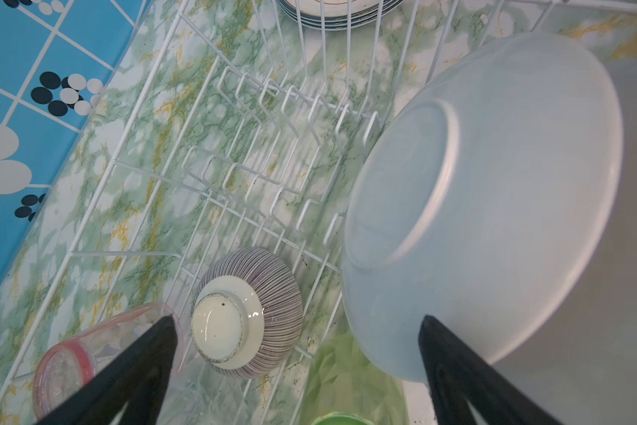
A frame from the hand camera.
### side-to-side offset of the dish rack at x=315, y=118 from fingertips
right by 2.8 cm

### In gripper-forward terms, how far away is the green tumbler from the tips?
roughly 2.4 cm

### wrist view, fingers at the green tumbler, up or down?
down

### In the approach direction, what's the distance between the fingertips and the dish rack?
roughly 24.4 cm

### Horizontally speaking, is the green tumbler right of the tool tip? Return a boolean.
true

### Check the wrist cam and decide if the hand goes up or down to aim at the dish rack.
up

